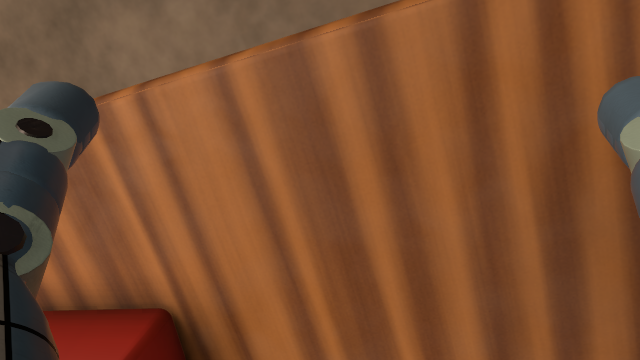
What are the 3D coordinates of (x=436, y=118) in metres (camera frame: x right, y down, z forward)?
(0.075, -0.040, 0.294)

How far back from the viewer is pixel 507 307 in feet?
1.101

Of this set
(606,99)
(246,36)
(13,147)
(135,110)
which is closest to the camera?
(13,147)

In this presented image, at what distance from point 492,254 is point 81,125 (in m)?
0.287

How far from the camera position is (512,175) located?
299mm

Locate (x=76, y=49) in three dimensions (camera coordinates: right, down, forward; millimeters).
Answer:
(-623, -334, 1165)

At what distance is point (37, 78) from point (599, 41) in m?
1.336

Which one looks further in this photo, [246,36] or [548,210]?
[246,36]

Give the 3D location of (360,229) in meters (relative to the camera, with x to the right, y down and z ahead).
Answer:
(0.030, 0.036, 0.333)

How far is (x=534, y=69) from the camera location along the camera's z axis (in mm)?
273

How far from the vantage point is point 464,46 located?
27.5cm

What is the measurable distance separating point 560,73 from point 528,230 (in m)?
0.106

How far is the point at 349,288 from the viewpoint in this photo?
35.4 centimetres

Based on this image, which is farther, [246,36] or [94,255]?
[246,36]

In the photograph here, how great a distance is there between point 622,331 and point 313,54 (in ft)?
0.960

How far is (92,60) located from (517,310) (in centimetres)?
117.8

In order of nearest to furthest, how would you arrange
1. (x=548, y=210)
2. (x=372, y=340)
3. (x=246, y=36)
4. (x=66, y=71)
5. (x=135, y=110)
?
(x=548, y=210) < (x=135, y=110) < (x=372, y=340) < (x=246, y=36) < (x=66, y=71)

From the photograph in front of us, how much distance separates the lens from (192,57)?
3.669 feet

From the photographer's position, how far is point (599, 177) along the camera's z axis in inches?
11.39

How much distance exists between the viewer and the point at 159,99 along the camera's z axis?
1.061ft

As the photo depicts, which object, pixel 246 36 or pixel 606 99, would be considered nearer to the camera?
pixel 606 99

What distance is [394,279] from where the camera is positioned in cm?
34.4

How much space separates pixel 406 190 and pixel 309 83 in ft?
0.324
